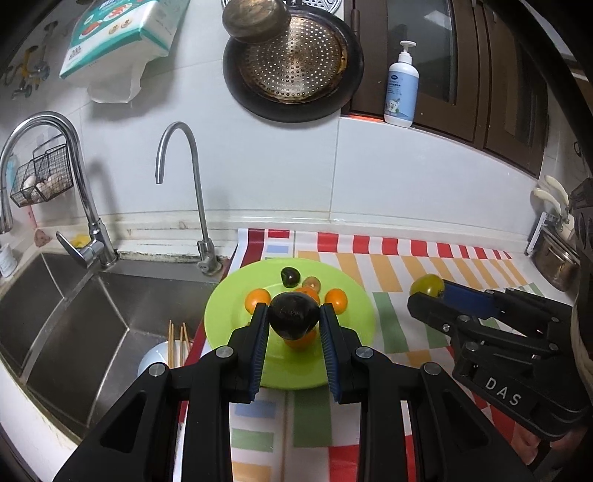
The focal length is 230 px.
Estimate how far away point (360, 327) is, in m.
0.268
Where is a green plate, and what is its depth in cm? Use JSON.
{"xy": [289, 369], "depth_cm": 22.3}
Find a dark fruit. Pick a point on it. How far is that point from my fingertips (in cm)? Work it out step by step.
Where the fingertips would meet: at (293, 311), depth ~ 13.1 cm
Dark fruit: at (293, 313), depth ~ 11.1 cm
Forward = object depth - fingertip depth = 11.1 - 13.1 = -2.0 cm
Right of the fingertips ~ 0.0 cm
Down from the fingertips ~ -0.4 cm
Straight-line distance = sqrt(forward**2 + right**2 + down**2) = sqrt((-2.0)**2 + 0.0**2 + (-0.4)**2) = 2.0 cm
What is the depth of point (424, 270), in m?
0.394
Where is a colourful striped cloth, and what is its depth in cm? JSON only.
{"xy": [299, 435], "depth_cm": 16.7}
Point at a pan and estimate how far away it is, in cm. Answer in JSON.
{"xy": [301, 76], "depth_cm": 26.5}
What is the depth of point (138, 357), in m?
0.409
